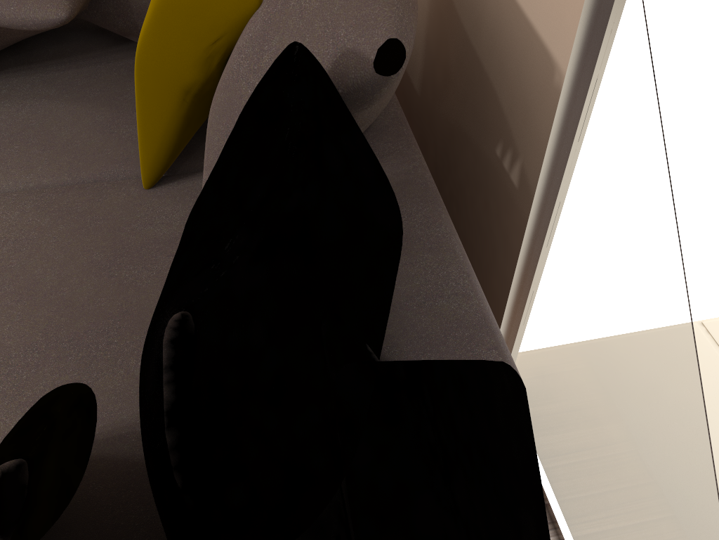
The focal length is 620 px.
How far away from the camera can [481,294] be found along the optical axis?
3.15 feet

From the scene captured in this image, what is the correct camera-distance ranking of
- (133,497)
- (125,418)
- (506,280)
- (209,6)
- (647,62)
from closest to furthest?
(647,62)
(133,497)
(125,418)
(209,6)
(506,280)

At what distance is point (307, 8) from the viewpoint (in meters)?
1.03

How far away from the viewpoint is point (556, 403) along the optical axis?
1363mm

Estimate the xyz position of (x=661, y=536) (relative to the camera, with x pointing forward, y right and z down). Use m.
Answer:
(1.03, 0.50, 0.44)

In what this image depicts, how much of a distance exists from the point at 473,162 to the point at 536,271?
0.35 meters

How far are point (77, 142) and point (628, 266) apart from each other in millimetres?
1295

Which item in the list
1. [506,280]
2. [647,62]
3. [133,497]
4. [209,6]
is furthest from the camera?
[506,280]

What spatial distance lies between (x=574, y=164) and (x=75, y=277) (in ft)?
3.21

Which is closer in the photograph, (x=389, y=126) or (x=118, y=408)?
(x=118, y=408)

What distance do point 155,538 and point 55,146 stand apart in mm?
1039

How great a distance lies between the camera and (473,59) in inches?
56.4

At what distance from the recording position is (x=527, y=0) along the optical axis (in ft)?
3.68

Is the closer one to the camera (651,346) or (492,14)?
(651,346)

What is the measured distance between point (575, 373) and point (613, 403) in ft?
0.45

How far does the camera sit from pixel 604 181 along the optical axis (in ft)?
3.39

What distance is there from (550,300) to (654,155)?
0.48 metres

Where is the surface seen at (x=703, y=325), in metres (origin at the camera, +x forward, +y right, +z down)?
(1.85, 1.02, 0.17)

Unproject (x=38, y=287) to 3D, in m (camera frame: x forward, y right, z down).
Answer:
(1.21, -0.62, 0.03)

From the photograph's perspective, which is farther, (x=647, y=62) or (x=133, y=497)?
(x=133, y=497)

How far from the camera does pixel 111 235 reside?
1.33 metres

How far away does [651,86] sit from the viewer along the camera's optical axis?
87 cm

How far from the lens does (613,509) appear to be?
1177mm
